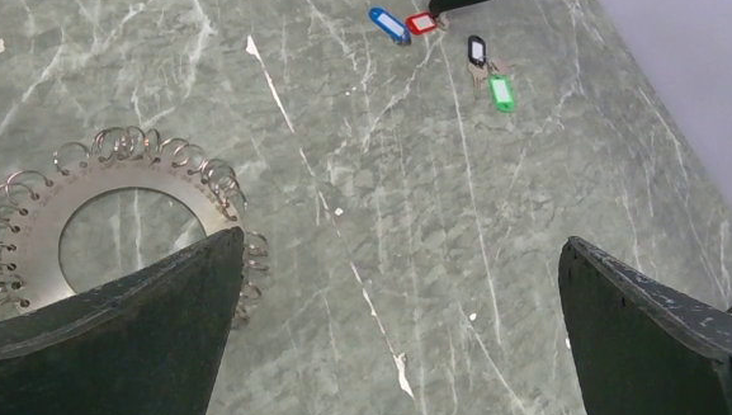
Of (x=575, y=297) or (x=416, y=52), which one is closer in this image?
(x=575, y=297)

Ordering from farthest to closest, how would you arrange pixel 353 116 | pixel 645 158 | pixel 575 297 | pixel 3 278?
pixel 645 158 → pixel 353 116 → pixel 3 278 → pixel 575 297

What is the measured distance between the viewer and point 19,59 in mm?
388

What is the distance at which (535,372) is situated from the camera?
464 mm

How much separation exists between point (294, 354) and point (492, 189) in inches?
10.11

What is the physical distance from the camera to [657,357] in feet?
0.276

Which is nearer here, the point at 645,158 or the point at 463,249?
the point at 463,249

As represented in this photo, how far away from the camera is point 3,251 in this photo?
33.6 cm

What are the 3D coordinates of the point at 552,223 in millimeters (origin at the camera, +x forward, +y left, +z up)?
(551, -193, -17)

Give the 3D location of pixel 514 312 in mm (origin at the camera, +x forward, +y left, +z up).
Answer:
(480, -133, -93)

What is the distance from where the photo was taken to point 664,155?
2.327 feet

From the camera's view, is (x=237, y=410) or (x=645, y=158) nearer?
(x=237, y=410)

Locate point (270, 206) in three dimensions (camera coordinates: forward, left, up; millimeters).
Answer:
(423, 70, 2)

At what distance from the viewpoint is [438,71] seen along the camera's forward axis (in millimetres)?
572

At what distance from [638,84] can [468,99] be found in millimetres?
354

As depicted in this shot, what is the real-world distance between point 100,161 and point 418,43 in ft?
1.103

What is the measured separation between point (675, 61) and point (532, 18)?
25.5cm

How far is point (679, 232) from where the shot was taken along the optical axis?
64.7cm

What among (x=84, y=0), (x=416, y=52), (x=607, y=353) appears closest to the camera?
(x=607, y=353)

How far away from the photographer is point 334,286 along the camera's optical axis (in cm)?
41.8

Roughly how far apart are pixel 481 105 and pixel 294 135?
0.224 metres

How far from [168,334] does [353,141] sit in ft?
1.251

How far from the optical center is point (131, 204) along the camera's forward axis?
0.380 metres
